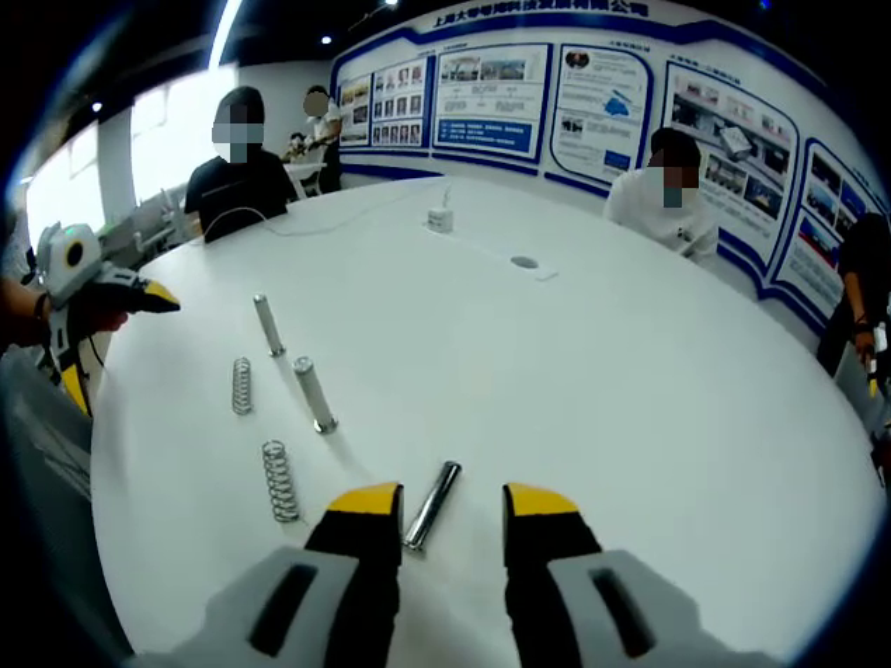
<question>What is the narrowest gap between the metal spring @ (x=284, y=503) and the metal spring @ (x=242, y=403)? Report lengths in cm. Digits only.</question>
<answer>3.8</answer>
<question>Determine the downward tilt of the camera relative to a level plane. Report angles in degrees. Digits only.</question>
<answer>38</answer>
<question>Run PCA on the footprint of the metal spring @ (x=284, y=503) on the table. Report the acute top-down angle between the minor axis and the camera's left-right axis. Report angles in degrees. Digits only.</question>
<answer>30</answer>
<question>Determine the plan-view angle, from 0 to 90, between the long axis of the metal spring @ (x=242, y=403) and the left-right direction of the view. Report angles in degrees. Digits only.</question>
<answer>64</answer>
